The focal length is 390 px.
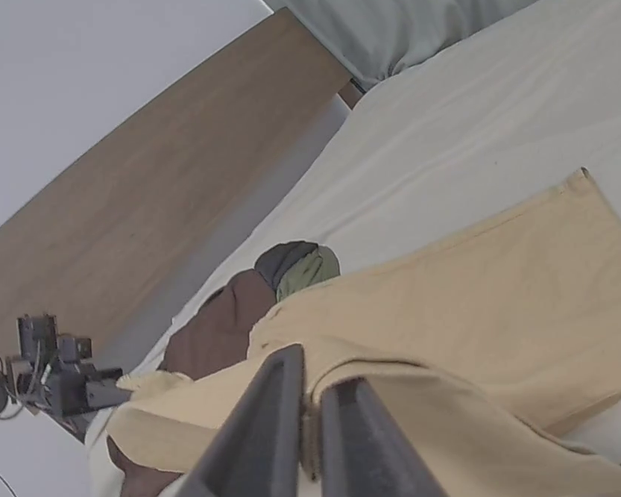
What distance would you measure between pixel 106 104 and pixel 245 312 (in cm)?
82.2

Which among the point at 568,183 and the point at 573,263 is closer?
the point at 573,263

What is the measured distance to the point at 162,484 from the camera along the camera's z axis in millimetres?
494

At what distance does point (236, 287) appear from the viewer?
0.705 metres

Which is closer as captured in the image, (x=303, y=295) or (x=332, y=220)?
(x=303, y=295)

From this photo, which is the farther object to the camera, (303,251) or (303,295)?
(303,251)

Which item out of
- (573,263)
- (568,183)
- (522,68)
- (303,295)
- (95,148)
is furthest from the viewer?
(95,148)

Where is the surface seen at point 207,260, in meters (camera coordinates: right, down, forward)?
(-0.291, 0.041, 1.098)

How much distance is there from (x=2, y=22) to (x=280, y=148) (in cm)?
100.1

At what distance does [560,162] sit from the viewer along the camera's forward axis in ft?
1.308

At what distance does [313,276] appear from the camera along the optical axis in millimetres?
598

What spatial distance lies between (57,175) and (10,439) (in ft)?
2.342

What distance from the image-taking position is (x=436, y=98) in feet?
2.768

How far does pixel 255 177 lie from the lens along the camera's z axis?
3.900 ft

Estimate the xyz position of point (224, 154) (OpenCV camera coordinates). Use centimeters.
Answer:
(-26.7, -28.0, 114.6)

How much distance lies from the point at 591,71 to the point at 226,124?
0.995 meters

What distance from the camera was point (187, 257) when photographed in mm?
1070

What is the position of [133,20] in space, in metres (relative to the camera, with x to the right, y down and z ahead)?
(-0.604, -0.729, 1.062)

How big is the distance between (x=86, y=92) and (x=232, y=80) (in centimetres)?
47.0

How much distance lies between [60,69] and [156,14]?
1.270 ft

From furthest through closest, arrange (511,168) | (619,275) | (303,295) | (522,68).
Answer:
(522,68) > (303,295) > (511,168) > (619,275)

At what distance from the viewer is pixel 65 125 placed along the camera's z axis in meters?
0.963

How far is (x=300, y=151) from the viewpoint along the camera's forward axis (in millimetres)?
1274
